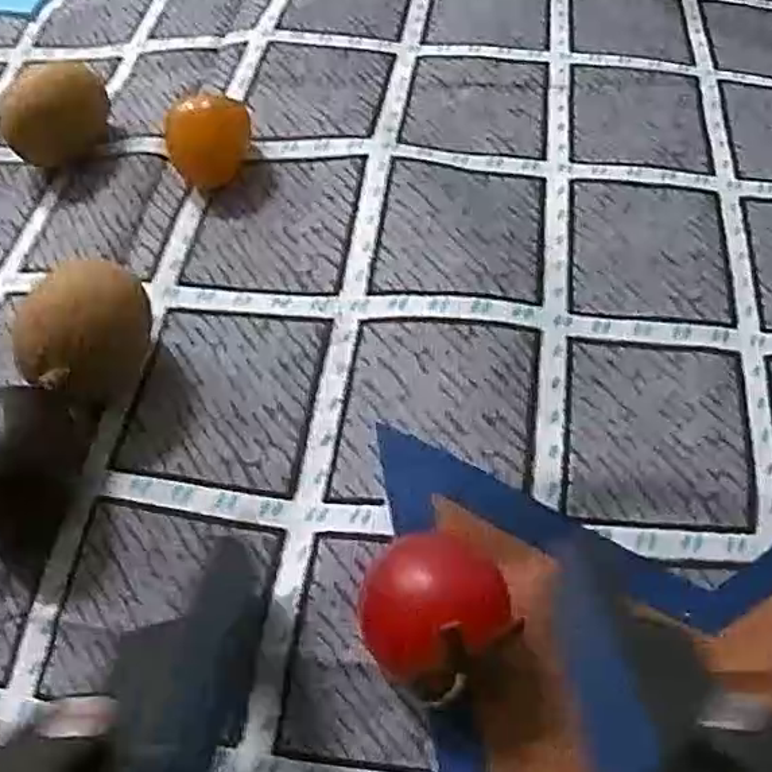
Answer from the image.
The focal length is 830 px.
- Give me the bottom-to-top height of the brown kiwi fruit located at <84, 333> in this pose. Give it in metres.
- It stands 0.022 m high.
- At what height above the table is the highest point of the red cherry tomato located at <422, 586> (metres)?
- Its top is 0.019 m up.
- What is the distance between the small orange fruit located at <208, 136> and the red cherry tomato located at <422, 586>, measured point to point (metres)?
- Close to 0.110 m.
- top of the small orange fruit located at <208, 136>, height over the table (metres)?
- Its top is 0.016 m up.
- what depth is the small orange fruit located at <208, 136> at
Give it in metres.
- Maybe 0.172 m.
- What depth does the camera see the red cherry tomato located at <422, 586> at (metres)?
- Around 0.109 m.
